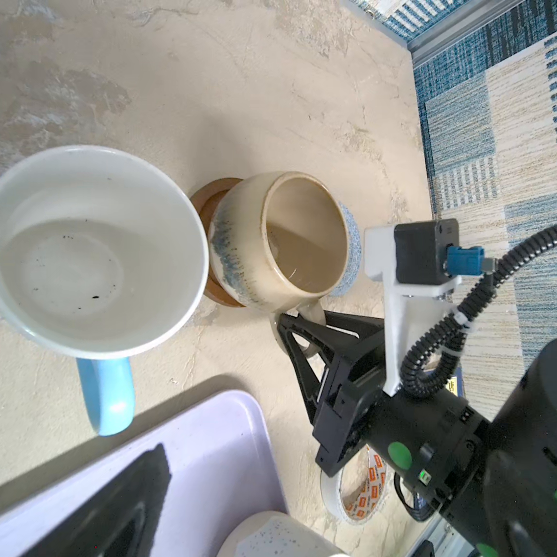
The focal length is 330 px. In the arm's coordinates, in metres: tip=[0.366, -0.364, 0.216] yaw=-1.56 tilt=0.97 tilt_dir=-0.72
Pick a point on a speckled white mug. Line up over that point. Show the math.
Speckled white mug: at (273, 551)
Spot straight below the gripper: (125, 403)
Error right in the picture ≈ 0.088 m
Error up in the picture ≈ -0.098 m
Picture right, in the arm's axes = (cos(yaw), sin(yaw)) = (cos(-1.56), sin(-1.56)) = (0.011, -1.000)
Picture up, in the arm's axes = (-sin(yaw), cos(yaw)) = (1.000, 0.011)
Move = error right × picture right + error up × picture up = 0.088 × (0.011, -1.000) + (-0.098) × (1.000, 0.011) = (-0.097, -0.089) m
New position = tip + move = (0.366, -0.364) + (-0.097, -0.089) = (0.269, -0.453) m
Distance to move = √((-0.097)² + (-0.089)²) = 0.132 m
Already lined up (within 0.02 m)? 0.132 ≥ 0.02, so no
